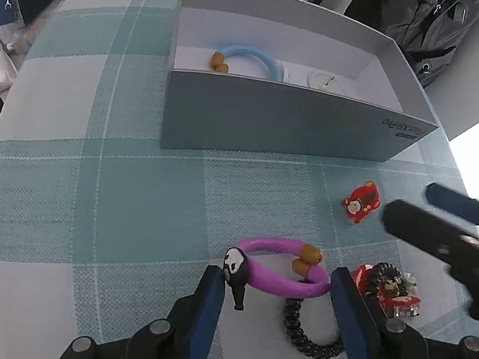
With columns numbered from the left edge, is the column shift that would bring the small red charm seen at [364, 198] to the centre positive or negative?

negative

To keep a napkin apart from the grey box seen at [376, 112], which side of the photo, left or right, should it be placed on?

left

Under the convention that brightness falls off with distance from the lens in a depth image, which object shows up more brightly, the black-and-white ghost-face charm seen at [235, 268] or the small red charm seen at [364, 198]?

the black-and-white ghost-face charm

